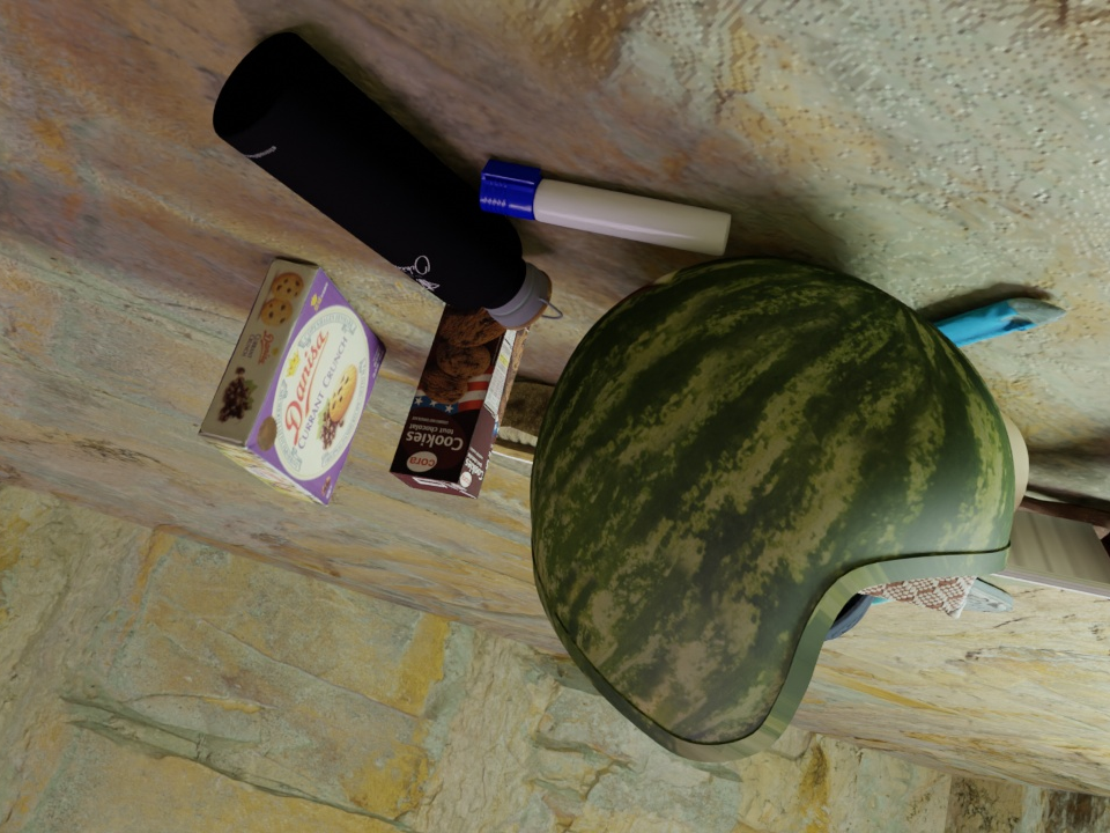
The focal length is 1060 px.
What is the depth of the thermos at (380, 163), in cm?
58.5
